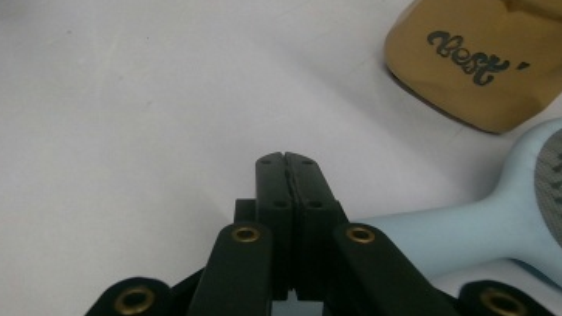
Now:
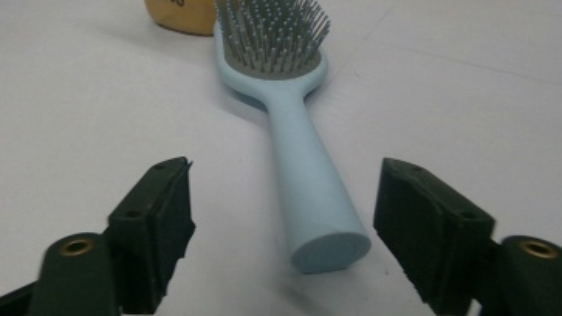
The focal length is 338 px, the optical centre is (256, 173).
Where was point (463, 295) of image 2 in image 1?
on the gripper
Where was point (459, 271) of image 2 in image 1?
on the gripper
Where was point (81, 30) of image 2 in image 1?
[267, 51]
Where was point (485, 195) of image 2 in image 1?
out of view
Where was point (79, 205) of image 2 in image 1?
out of view
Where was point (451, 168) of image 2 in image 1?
out of view
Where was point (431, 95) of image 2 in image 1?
out of view
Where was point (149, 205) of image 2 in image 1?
on the gripper
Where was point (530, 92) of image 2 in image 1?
out of view
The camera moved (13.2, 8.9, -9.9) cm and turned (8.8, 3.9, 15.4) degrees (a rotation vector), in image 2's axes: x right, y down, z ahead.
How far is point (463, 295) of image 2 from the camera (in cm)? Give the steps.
In image 1: it moves with the camera, so can't triangulate
Depth by eye ≈ 7.4 cm
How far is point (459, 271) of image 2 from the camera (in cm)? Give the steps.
In image 1: it moves with the camera, so can't triangulate
Depth by eye ≈ 7.2 cm
